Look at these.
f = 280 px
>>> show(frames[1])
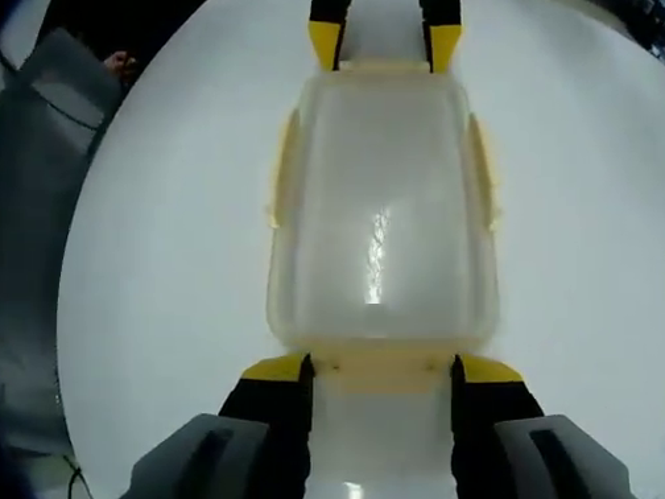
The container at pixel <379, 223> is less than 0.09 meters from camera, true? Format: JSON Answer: {"estimate": false}
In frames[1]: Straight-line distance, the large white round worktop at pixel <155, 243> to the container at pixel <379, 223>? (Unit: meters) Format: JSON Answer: {"estimate_m": 0.147}
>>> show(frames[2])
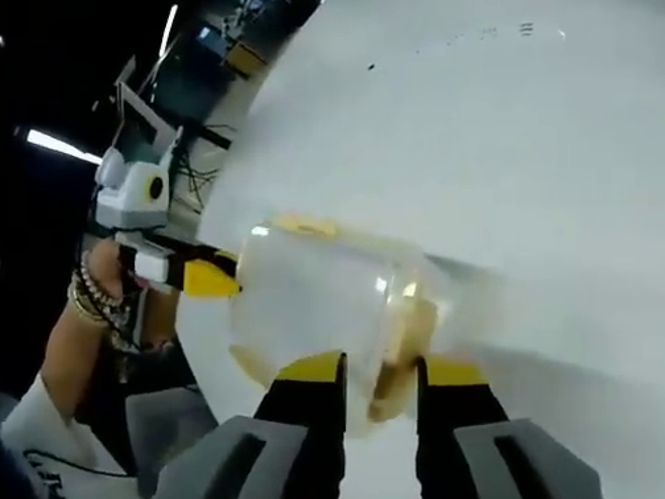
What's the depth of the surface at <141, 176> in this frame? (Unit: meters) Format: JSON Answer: {"estimate_m": 0.229}
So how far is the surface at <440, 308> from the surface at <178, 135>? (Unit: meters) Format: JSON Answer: {"estimate_m": 0.711}
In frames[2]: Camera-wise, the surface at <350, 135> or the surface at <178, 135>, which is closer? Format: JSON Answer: {"estimate": "surface at <350, 135>"}
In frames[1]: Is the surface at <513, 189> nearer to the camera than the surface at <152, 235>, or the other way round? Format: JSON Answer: {"estimate": "surface at <513, 189>"}
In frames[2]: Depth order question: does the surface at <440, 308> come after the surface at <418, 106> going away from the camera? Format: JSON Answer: {"estimate": false}
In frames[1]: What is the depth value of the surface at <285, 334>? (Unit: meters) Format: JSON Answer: {"estimate_m": 0.131}
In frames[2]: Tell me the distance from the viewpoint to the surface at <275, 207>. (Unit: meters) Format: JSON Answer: {"estimate_m": 0.383}
